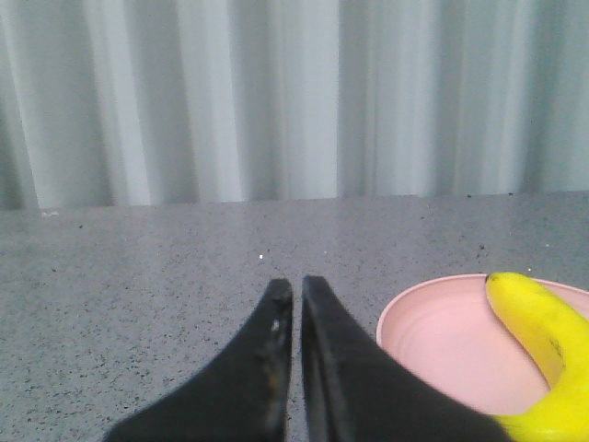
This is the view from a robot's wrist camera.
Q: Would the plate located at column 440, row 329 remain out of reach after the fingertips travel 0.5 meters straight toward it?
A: No
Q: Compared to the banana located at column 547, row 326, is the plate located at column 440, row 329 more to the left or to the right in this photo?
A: left
